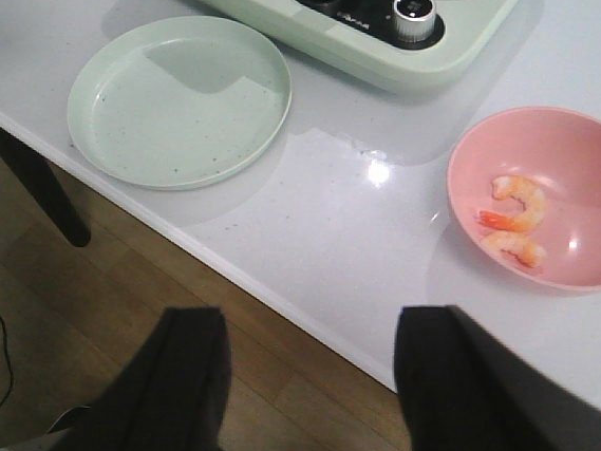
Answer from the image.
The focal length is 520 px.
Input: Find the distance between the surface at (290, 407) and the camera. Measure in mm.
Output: About 1066 millimetres
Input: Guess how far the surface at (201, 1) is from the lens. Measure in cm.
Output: About 47.6 centimetres
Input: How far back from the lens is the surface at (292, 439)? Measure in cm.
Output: About 103.8 centimetres
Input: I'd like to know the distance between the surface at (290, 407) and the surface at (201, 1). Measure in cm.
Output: About 82.5 centimetres
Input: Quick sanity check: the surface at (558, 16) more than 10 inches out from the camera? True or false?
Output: True
